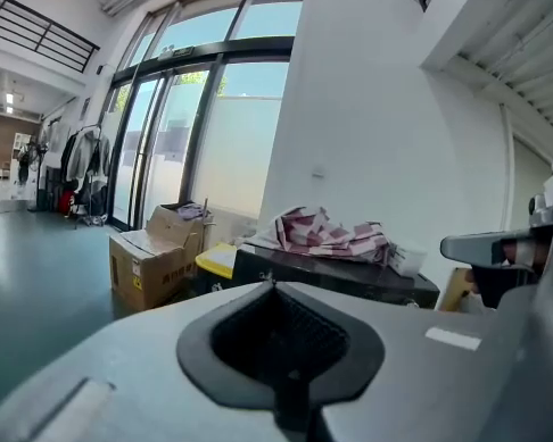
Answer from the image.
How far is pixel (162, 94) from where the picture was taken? I'd estimate 160.9 cm.
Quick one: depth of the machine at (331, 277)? 40.9 cm or so.
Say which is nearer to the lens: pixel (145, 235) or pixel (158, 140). Pixel (145, 235) is closer.
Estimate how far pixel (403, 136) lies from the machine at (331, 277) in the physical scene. Roughly 125.8 cm.
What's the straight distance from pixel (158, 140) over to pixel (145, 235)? Best guess: 131.0 cm.
